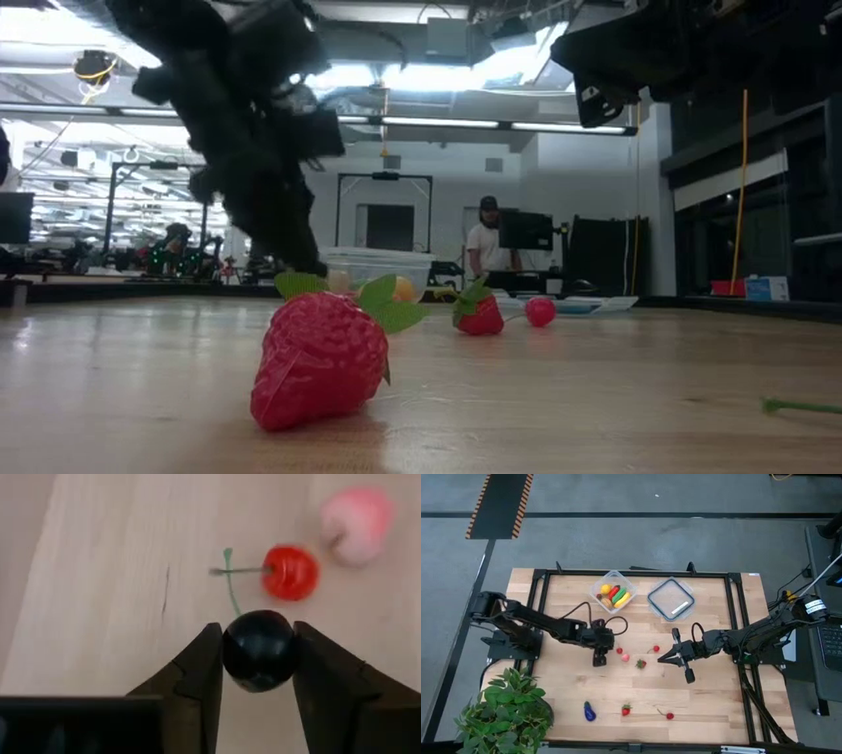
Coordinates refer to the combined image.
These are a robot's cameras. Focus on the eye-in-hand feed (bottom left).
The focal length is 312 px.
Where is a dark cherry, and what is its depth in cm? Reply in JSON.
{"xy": [260, 648], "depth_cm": 9.1}
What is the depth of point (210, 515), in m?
0.162
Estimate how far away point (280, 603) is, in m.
0.148
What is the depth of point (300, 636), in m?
0.092
